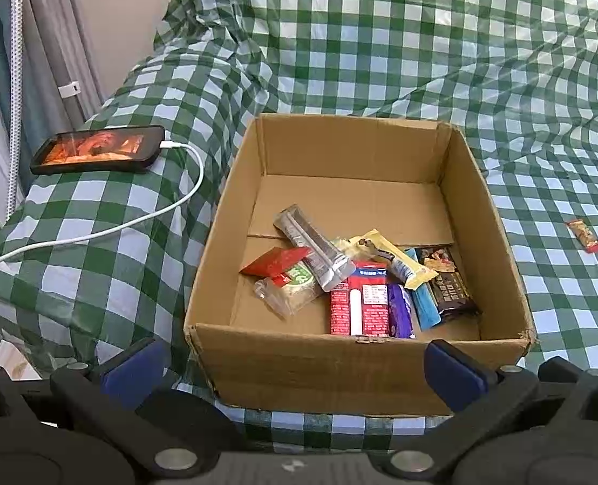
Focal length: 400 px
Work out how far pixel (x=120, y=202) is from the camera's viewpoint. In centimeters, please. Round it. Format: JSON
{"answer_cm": 36}

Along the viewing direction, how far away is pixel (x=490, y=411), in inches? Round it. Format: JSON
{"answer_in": 3}

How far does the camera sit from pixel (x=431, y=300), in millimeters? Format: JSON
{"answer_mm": 395}

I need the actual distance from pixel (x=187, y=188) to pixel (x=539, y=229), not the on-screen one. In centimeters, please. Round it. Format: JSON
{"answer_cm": 50}

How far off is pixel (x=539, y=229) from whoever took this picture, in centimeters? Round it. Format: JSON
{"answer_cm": 52}

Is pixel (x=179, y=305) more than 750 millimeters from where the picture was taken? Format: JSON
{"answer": false}

